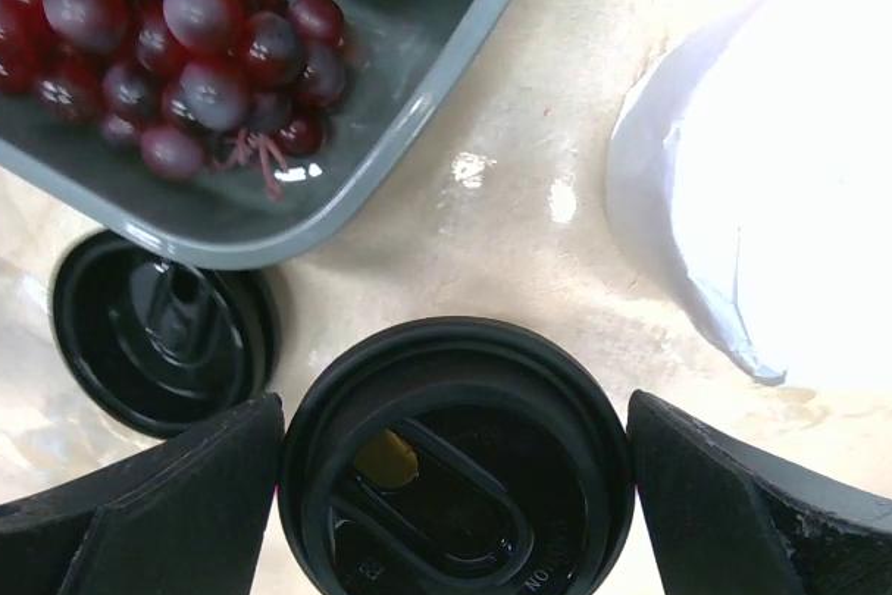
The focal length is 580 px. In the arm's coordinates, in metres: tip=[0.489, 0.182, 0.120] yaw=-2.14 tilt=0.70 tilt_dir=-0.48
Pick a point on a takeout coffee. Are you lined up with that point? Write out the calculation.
Takeout coffee: at (457, 504)
Where the gripper would land if lowered straight down: (455, 405)
Gap right in the image ~ 0.002 m
Gap up in the image ~ -0.019 m
Image right, in the arm's axes = (cos(yaw), sin(yaw)) = (cos(-2.14), sin(-2.14)) = (-0.539, -0.842)
Image up, in the arm's axes = (-sin(yaw), cos(yaw)) = (0.842, -0.539)
Move = gap right * image right + gap up * image up = 0.002 * (-0.539, -0.842) + (-0.019) * (0.842, -0.539) = (-0.017, 0.009) m
New position = tip + move = (0.489, 0.182) + (-0.017, 0.009) = (0.472, 0.191) m
Distance to move = sqrt((-0.017)**2 + 0.009**2) = 0.019 m
Lined up (within 0.02 m)? 0.019 < 0.02, so yes
